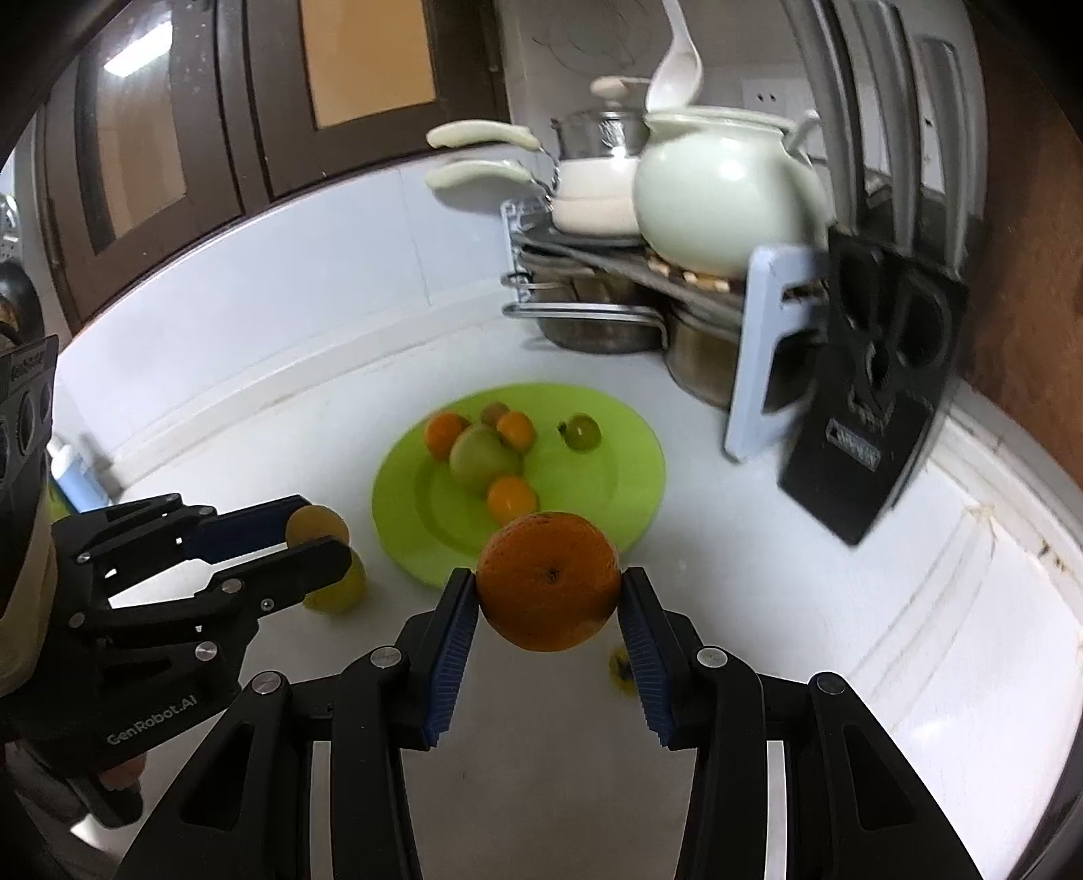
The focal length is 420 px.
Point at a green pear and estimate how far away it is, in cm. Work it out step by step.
Location: (479, 459)
Edges: (460, 485), (502, 441)
Apparent size = √((502 − 460)² + (485 − 441)²) = 61 px
True size ≈ 4.3 cm
Distance from the camera = focal length × true size / apparent size = 420 × 4.3 / 61 = 29.6 cm
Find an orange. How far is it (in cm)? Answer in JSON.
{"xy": [547, 573], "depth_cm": 10.5}
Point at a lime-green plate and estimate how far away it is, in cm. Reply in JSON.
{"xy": [434, 526], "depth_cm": 28.7}
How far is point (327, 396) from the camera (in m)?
0.48
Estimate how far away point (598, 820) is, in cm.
14.4
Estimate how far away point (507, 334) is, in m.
0.53
